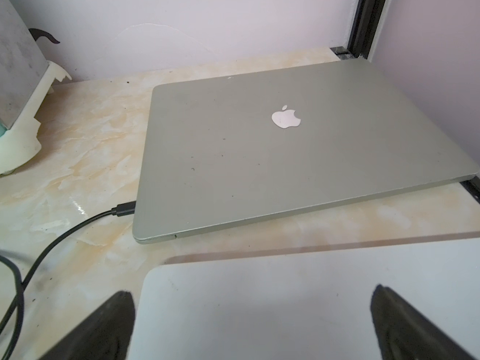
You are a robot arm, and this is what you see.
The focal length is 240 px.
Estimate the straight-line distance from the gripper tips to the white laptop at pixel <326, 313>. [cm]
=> 8.7cm
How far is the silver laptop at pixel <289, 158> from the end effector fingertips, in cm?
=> 17.0cm
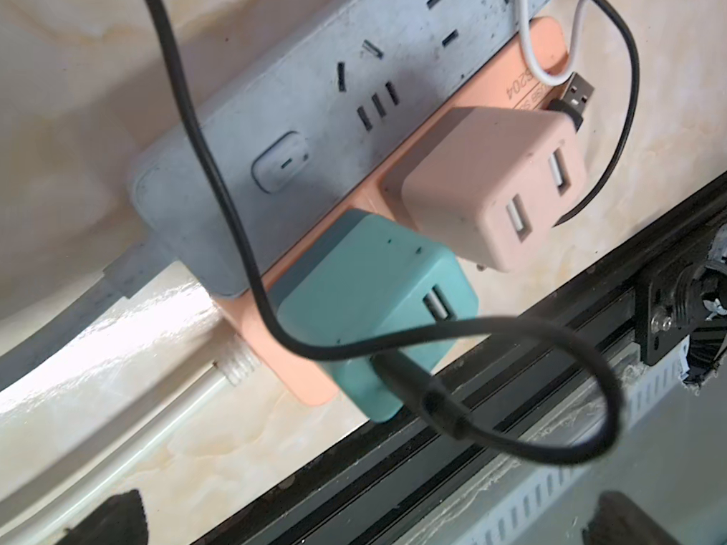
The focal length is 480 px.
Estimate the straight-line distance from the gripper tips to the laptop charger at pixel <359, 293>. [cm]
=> 4.8cm
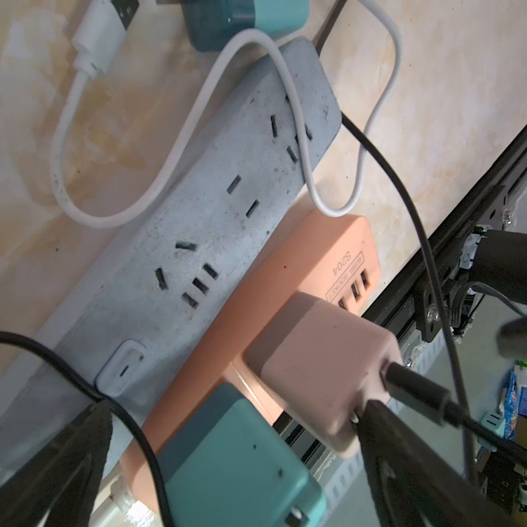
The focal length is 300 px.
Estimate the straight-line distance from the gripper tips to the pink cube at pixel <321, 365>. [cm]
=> 3.6cm
